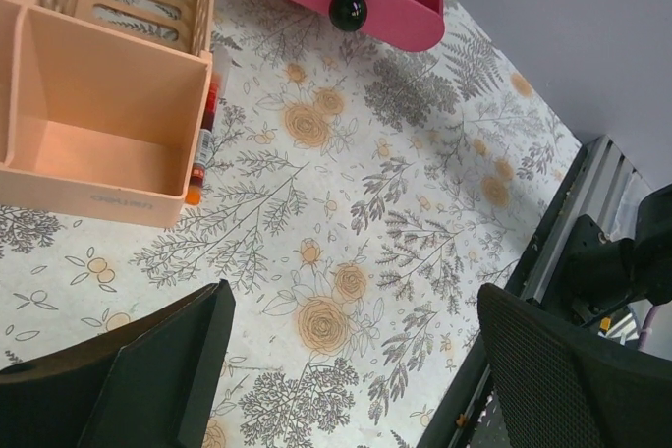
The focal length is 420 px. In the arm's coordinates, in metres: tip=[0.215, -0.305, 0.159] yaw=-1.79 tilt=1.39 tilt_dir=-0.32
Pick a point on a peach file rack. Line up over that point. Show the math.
Peach file rack: pixel (74, 97)
Where the gripper would land: (241, 361)
Offset right in the image ≈ -0.125 m
Offset up in the image ≈ 0.128 m
Image right, in the arm's axes = (cos(yaw), sin(yaw)) = (cos(-1.79), sin(-1.79)) = (-0.217, -0.976)
Image up, in the arm's axes = (-sin(yaw), cos(yaw)) = (0.976, -0.217)
Move = offset right × image right + offset up × image up = -0.125 × (-0.217, -0.976) + 0.128 × (0.976, -0.217) = (0.152, 0.094) m
Target = tip + move = (0.215, -0.305) + (0.152, 0.094) = (0.367, -0.211) m
Distance to move = √(0.152² + 0.094²) = 0.179 m
Lined up to begin with (within 0.02 m)? 0.179 ≥ 0.02, so no
